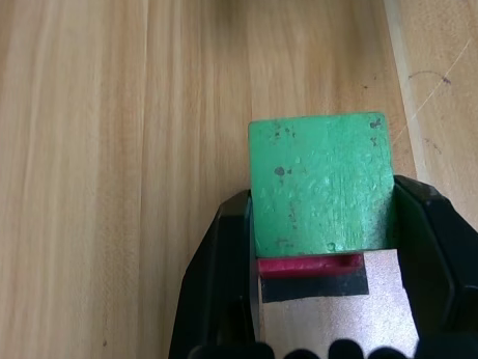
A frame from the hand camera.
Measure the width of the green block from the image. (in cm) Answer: 4.1 cm
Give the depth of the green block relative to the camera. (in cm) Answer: 11.9 cm
